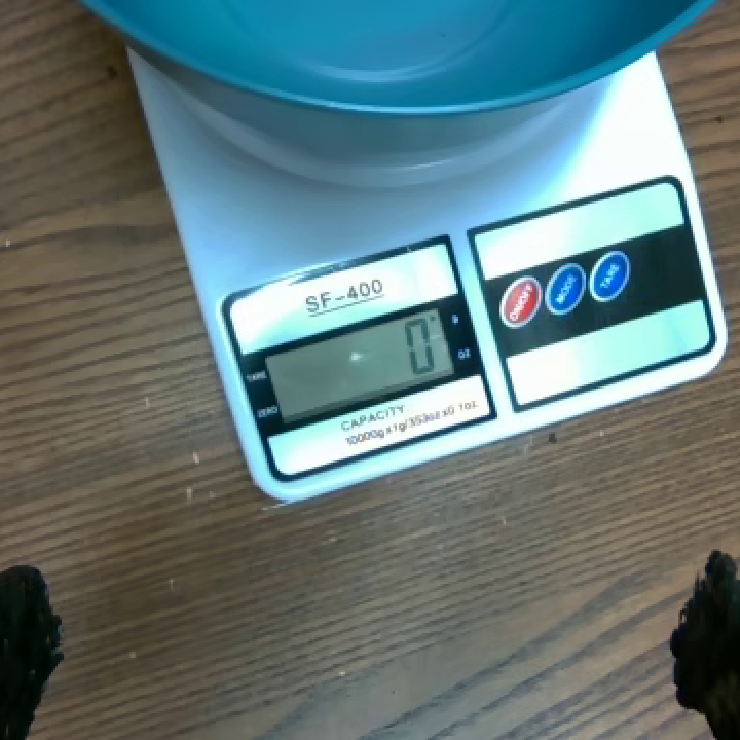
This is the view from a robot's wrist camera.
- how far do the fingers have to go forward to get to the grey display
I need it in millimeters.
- The forward offset of the grey display from the gripper's fingertips along the gripper's axis is 105 mm.
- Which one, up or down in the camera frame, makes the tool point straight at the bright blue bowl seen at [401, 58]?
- Per the wrist feed, pointing the jaws at the bright blue bowl needs a move up.
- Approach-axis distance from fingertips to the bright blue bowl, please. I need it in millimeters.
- The bright blue bowl lies ahead of the gripper tips, along the gripper axis, by 142 mm.
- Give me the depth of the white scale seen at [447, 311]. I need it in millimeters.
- The white scale appears at a camera distance of 196 mm.
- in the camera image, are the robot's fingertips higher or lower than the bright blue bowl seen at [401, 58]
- In the camera image, the robot's fingertips appear lower than the bright blue bowl seen at [401, 58].
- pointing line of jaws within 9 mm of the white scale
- No.
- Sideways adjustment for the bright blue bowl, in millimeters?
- The left/right displacement of the bright blue bowl relative to the tool tip is 6 mm to the right.
